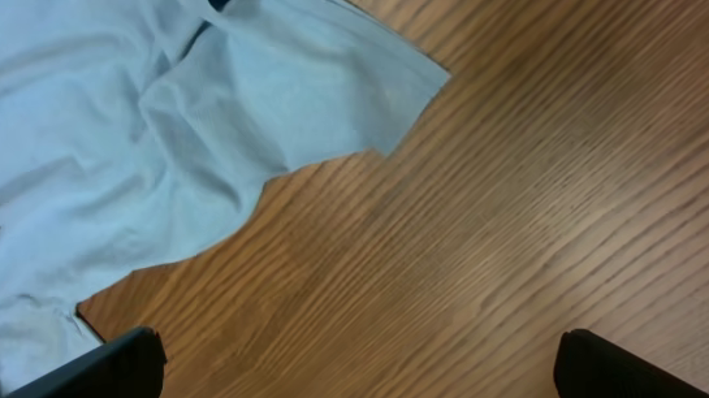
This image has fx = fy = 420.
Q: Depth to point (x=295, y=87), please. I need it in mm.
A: ~231 mm.
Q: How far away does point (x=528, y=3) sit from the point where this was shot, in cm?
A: ~19.6 cm.
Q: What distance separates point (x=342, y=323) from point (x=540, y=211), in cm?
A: ~15.1 cm.
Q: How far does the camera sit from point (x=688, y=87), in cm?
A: ~19.9 cm.
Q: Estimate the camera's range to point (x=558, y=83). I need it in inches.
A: ~8.2 in.
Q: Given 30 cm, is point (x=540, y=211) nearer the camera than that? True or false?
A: True.
